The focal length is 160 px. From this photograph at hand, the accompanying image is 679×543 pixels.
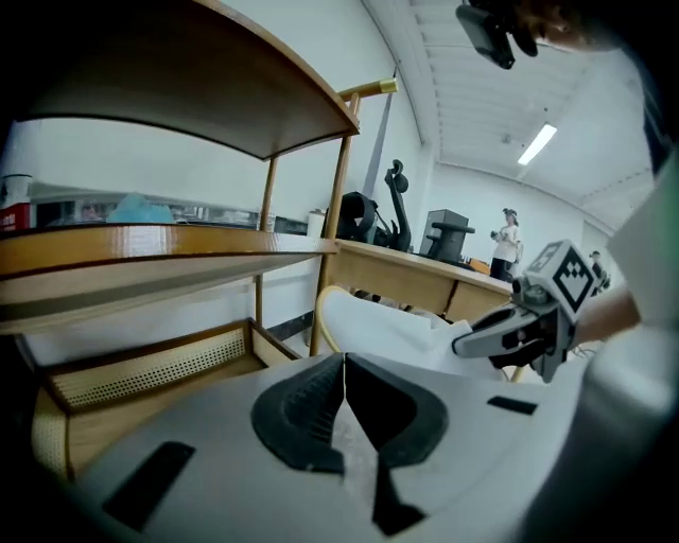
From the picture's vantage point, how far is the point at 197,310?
33.6 cm

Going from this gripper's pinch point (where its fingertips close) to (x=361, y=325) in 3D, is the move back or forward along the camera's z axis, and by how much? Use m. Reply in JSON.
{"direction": "forward", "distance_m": 0.062}

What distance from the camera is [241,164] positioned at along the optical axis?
1.503 ft

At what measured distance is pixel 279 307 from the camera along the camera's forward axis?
22.97 inches

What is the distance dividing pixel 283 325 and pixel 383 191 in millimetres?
1551

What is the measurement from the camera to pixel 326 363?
0.296 feet

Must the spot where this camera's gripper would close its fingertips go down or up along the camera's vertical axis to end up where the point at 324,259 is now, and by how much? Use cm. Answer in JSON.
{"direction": "up", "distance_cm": 7.5}

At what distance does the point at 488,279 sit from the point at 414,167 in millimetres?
2832

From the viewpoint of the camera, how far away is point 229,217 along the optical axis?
49.2 cm

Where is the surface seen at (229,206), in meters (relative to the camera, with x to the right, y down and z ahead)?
(-0.393, -0.231, 0.477)

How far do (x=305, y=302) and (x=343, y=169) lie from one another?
1.899 ft

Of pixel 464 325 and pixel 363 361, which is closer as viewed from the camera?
pixel 363 361

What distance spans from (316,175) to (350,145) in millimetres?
655

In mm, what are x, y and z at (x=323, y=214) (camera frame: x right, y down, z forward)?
(-92, -299, 812)

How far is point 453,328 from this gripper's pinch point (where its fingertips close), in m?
0.151

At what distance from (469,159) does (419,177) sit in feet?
6.058

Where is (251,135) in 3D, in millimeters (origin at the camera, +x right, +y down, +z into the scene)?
(-178, -275, 238)

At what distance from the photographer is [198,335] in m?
0.327

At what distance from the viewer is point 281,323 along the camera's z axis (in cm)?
61.0

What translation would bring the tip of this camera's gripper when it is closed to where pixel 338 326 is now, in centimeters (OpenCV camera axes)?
(-1.0, 0.8, 6.2)

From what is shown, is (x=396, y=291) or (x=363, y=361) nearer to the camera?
(x=363, y=361)

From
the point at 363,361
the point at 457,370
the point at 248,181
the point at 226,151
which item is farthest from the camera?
the point at 248,181

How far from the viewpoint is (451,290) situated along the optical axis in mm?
404

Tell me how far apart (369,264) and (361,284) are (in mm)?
75

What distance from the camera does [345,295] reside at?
0.198 m

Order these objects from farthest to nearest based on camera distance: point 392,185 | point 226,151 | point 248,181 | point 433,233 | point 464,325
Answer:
point 433,233 → point 392,185 → point 248,181 → point 226,151 → point 464,325

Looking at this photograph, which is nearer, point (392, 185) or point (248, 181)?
point (248, 181)
